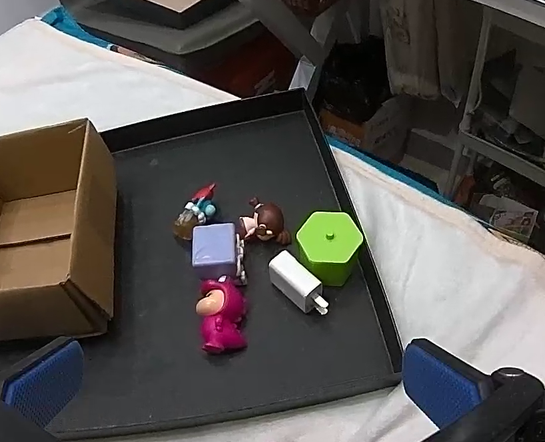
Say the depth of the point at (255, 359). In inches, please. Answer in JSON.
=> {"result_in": 15.6}
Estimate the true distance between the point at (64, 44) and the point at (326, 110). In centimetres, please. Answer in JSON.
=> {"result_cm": 50.2}
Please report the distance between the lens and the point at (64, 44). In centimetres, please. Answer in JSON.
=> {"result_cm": 75.0}
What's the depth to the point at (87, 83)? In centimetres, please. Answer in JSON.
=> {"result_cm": 66.6}
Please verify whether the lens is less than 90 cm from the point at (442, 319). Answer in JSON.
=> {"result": true}
